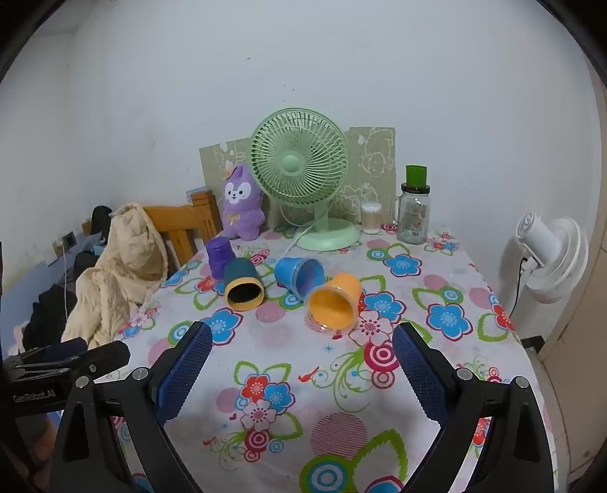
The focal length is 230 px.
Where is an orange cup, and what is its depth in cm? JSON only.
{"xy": [335, 302], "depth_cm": 35.8}
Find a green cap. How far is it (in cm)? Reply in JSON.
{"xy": [416, 176], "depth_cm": 46.4}
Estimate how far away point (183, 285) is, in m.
0.483
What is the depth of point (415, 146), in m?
0.538
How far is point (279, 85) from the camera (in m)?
0.521
